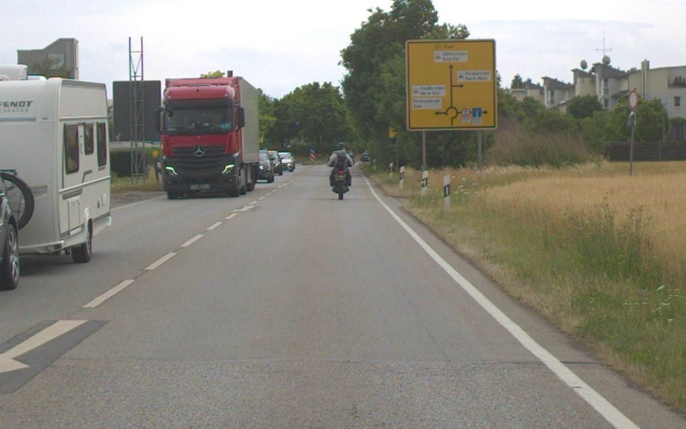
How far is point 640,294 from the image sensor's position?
16.4 meters

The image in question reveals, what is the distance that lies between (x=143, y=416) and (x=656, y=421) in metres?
2.87

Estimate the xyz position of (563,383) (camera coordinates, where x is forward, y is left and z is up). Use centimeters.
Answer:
(1277, -143, -109)

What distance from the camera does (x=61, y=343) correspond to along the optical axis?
15169 millimetres

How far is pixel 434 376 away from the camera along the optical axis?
1312 cm

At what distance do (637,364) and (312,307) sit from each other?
17.9 ft

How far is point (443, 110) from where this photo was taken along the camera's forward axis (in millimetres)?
76852

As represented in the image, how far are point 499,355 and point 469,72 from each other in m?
62.7

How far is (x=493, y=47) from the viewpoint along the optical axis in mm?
76714

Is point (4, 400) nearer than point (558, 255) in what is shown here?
Yes

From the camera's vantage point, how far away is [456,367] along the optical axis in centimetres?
1372

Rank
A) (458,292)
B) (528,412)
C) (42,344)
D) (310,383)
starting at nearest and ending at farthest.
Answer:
(528,412) → (310,383) → (42,344) → (458,292)

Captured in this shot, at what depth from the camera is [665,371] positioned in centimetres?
1309

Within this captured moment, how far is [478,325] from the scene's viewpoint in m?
16.9

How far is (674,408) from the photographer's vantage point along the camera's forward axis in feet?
38.4

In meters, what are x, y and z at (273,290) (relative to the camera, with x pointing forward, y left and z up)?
(20.85, 0.73, -0.80)

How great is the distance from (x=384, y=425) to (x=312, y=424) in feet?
1.30

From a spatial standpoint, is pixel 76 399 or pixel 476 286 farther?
pixel 476 286

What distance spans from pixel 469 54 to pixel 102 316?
197 feet

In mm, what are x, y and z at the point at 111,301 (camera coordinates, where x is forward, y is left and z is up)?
(19071, 2242, -840)

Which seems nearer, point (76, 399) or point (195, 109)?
point (76, 399)

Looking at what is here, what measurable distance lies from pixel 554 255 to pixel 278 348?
33.0ft

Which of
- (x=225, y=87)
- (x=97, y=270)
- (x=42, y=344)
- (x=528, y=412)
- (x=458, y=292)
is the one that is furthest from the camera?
(x=225, y=87)
